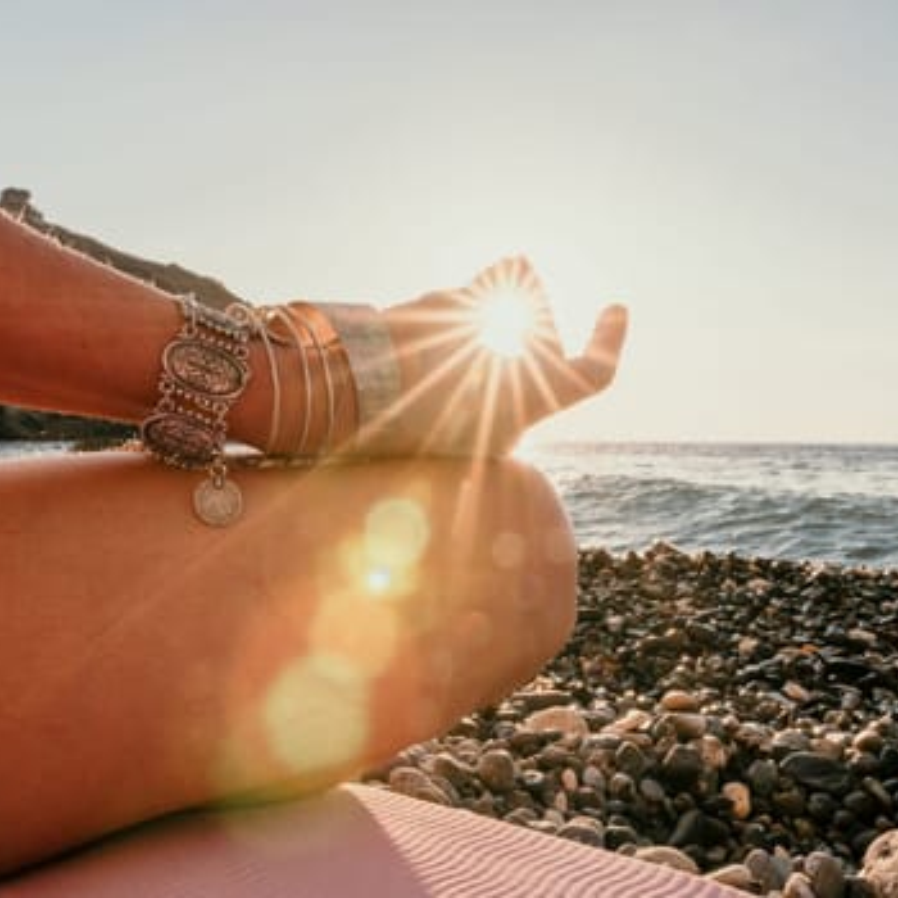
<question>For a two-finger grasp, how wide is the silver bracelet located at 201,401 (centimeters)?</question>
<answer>I'd say 3.2 cm.</answer>
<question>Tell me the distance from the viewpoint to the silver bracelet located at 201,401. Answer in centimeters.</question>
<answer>Roughly 55.8 cm.</answer>
